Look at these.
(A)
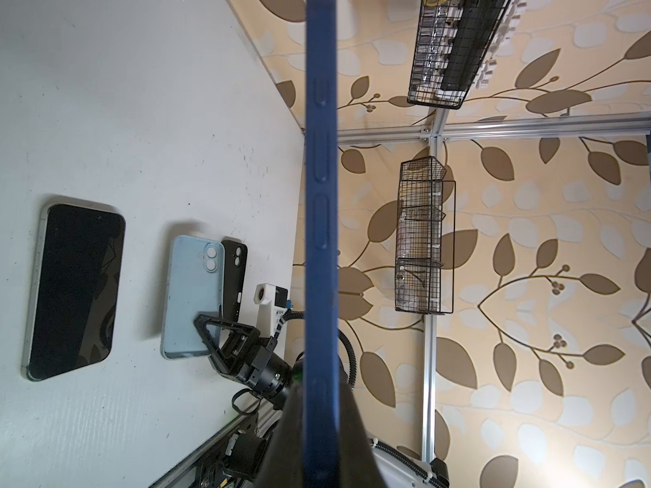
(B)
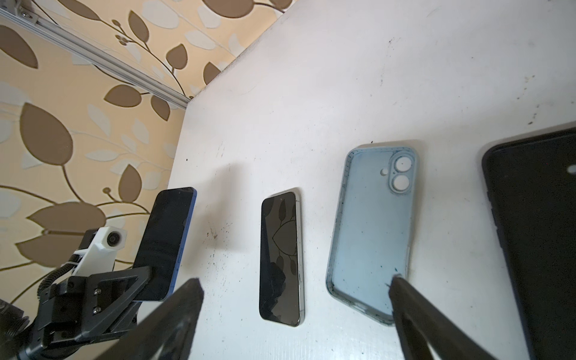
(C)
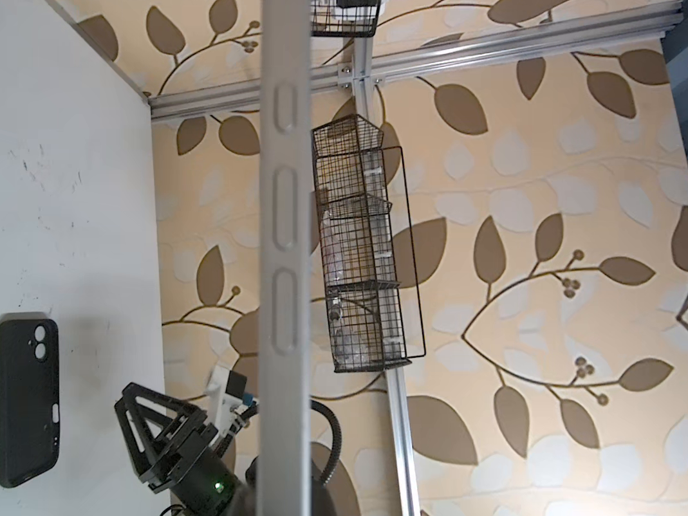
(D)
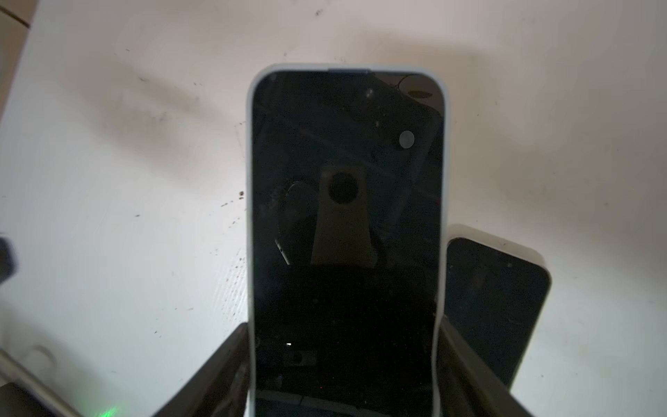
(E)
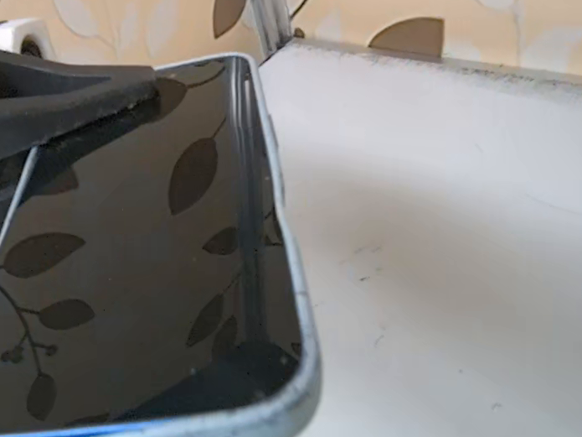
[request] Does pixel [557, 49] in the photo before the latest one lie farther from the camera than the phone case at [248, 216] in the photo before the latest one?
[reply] yes
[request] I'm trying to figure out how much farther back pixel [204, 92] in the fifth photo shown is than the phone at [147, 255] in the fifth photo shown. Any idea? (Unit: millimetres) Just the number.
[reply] 60
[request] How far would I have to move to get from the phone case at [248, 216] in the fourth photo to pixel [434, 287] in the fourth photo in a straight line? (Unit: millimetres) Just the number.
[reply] 73
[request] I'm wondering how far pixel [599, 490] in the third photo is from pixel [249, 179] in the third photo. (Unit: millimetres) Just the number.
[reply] 782
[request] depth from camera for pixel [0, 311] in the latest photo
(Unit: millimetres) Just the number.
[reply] 112
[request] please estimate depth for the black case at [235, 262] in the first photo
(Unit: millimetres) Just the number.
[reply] 519
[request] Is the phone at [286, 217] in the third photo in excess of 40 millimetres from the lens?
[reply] yes
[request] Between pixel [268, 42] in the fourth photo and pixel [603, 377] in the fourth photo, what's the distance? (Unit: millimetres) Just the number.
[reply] 353
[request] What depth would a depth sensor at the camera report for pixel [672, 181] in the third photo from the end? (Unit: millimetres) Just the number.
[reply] 818
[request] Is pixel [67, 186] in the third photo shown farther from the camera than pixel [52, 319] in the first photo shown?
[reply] yes
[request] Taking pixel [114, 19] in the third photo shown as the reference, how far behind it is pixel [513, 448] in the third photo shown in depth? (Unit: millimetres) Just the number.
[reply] 159
